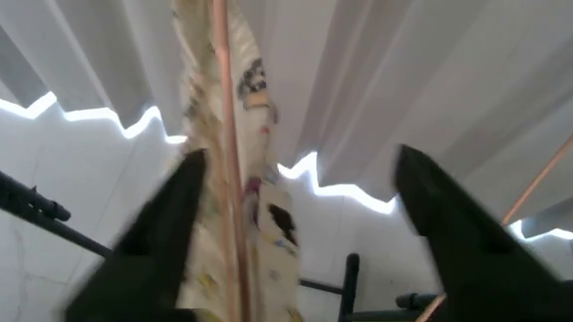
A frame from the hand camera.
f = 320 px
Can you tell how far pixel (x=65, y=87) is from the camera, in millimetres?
1059 millimetres
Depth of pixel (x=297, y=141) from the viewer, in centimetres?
104.6 centimetres
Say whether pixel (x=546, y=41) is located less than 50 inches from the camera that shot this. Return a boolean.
true
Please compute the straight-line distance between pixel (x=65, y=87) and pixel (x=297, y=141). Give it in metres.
0.811 metres
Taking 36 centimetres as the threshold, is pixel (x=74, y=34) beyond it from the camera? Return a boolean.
true
